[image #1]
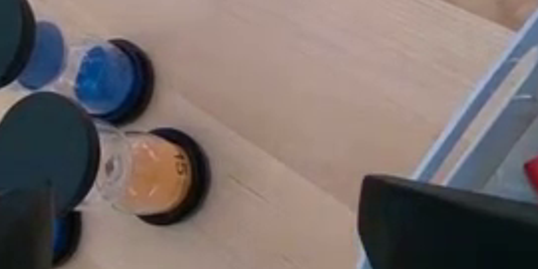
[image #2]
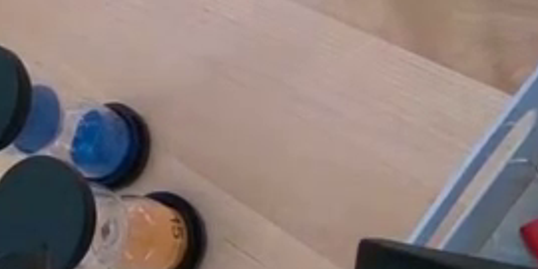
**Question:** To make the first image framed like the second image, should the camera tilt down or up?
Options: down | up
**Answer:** up

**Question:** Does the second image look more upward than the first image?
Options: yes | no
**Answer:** yes

